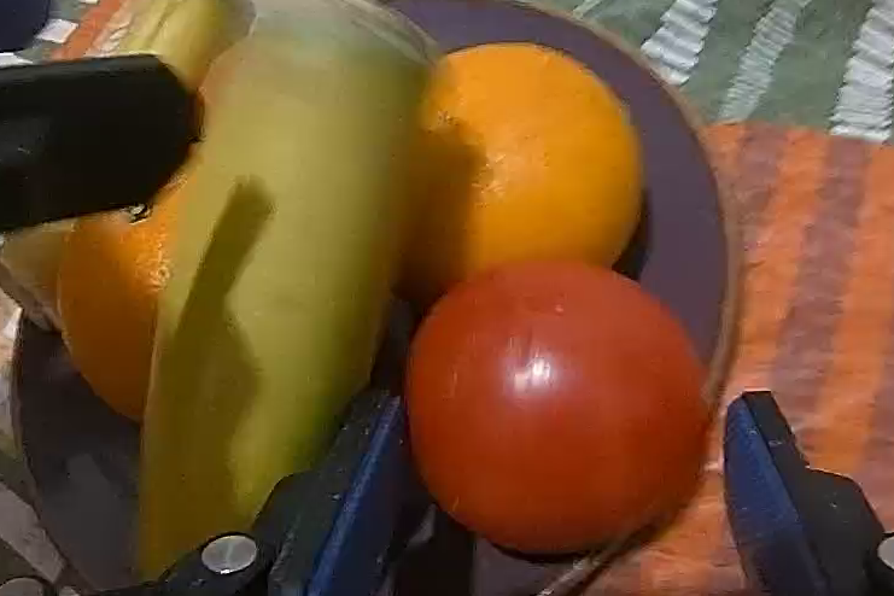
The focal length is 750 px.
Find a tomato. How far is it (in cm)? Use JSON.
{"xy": [559, 413], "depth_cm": 9.8}
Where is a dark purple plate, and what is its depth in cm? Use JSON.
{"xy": [459, 588], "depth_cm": 12.5}
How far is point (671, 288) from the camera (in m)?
0.158
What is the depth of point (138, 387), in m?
0.131
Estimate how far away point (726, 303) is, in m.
0.150
